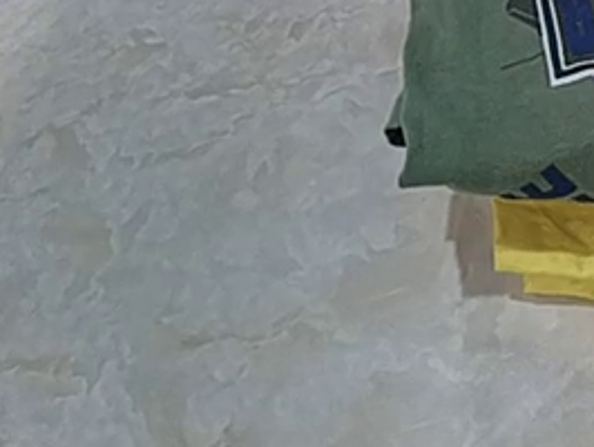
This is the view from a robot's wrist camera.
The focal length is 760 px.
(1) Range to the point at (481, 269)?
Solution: 331 mm.
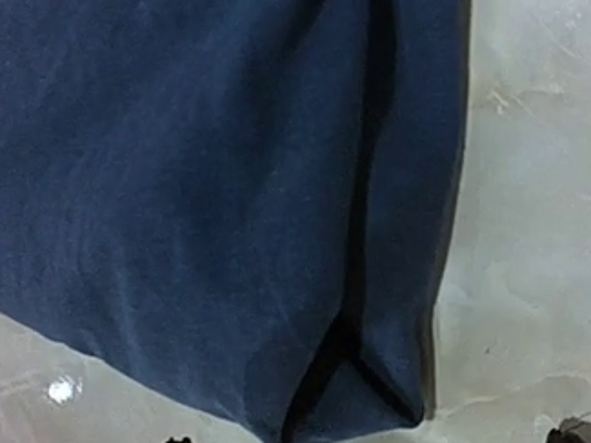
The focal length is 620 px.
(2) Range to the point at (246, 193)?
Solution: 107 mm.
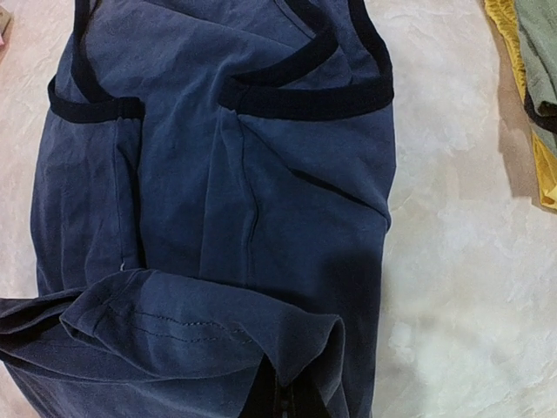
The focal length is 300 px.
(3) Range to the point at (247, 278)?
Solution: 159 mm.
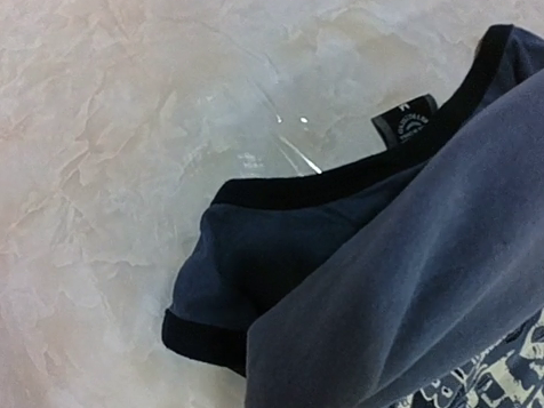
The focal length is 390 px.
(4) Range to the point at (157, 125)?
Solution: 199 mm.
